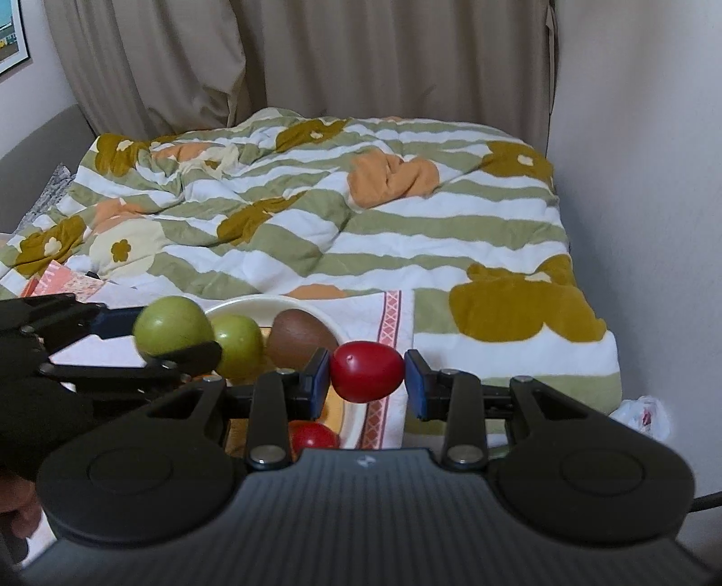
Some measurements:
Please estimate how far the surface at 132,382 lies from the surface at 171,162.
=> 43 inches
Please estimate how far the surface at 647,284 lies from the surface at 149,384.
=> 30 inches
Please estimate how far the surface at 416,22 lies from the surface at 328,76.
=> 16 inches
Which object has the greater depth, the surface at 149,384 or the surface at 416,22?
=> the surface at 416,22
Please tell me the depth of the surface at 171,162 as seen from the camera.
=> 37 inches
